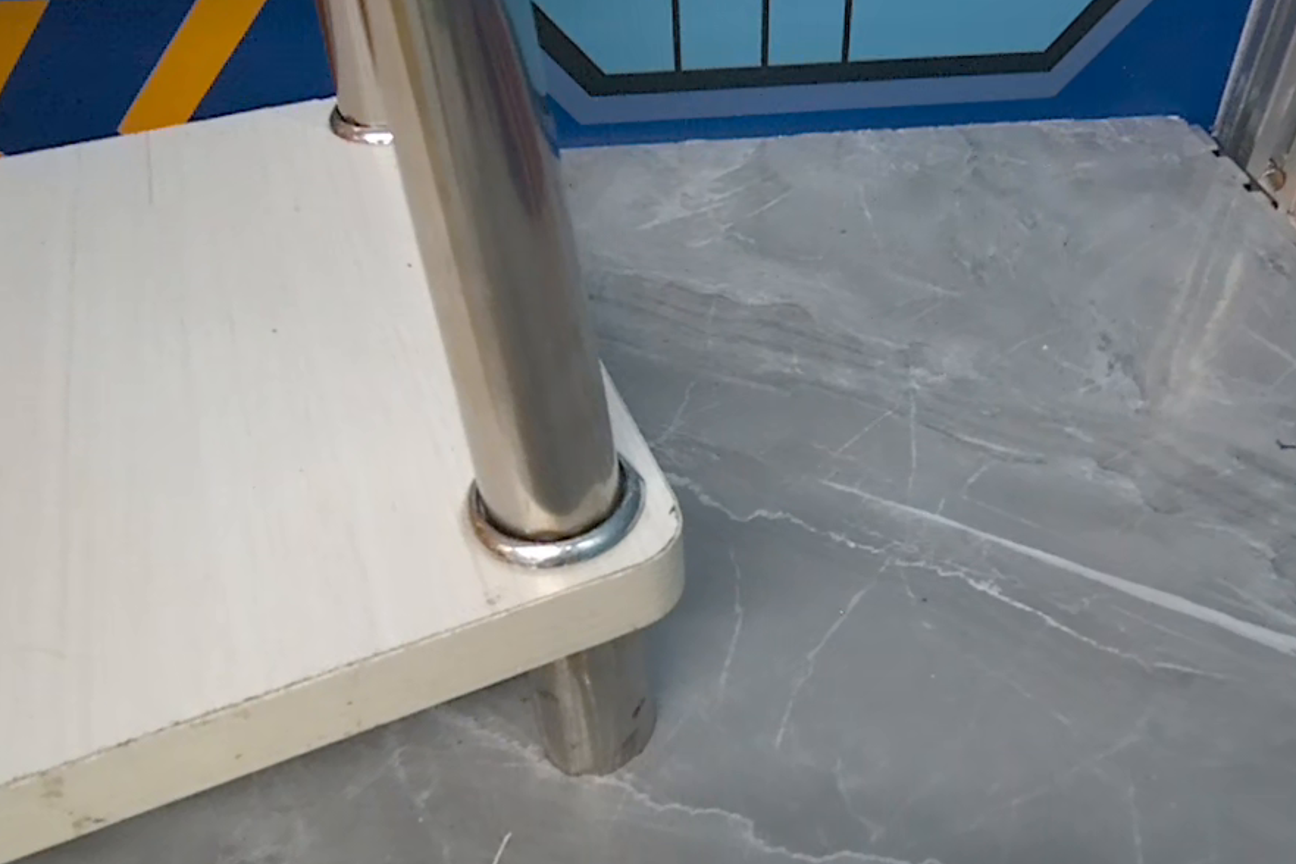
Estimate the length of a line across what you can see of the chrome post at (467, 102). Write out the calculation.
True size ≈ 1.8 cm
Edges: (387, 123), (529, 86)
Size in the image = sqrt((529 - 387)^2 + (123 - 86)^2) = 147 px
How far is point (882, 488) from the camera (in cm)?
27.4
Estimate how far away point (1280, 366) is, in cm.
31.1
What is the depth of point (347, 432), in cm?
18.9
